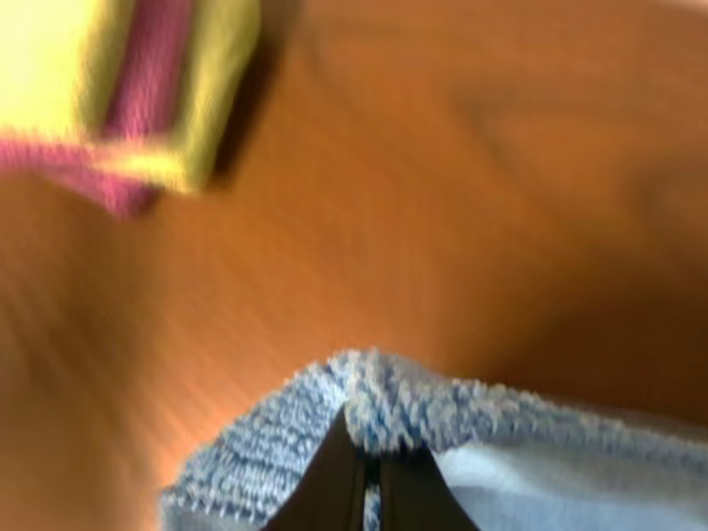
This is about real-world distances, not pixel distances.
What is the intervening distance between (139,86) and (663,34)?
257 mm

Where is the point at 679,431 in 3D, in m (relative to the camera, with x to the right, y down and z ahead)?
(0.126, 0.065, 0.180)

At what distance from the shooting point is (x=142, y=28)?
235 mm

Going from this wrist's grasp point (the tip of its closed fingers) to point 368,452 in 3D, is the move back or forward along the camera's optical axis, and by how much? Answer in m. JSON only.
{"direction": "back", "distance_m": 0.022}

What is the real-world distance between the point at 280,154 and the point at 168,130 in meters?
0.06

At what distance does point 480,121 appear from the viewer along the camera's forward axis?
0.785ft

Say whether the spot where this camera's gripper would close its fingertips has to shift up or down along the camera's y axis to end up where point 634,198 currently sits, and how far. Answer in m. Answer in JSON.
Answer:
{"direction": "up", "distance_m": 0.064}

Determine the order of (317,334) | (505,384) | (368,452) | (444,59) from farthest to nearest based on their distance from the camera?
(444,59) → (317,334) → (505,384) → (368,452)

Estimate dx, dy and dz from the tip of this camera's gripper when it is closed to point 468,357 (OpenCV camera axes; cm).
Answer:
(4.7, 0.6, 11.5)

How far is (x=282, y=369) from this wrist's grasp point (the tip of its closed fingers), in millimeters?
143

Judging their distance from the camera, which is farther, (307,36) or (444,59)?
(307,36)

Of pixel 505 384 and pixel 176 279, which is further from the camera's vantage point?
pixel 176 279

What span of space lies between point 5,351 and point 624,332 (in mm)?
327

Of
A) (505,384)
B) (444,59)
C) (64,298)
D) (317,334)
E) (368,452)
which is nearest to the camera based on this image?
(368,452)

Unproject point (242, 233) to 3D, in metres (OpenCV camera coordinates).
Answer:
(-0.060, -0.017, 0.259)

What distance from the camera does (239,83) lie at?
0.29 metres

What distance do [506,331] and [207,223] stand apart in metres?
0.17

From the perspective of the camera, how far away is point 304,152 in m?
0.26

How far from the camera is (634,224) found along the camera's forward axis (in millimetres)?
206

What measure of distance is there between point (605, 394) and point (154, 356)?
21.6 centimetres

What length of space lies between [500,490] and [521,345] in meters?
0.06

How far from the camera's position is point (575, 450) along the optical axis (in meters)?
0.17

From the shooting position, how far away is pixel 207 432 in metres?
0.23

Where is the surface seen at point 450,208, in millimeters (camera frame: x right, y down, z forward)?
(47, -28, 231)

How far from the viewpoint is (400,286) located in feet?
0.75

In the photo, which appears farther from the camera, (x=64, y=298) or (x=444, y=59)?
(x=64, y=298)

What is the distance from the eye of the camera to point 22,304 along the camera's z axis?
11.30 inches
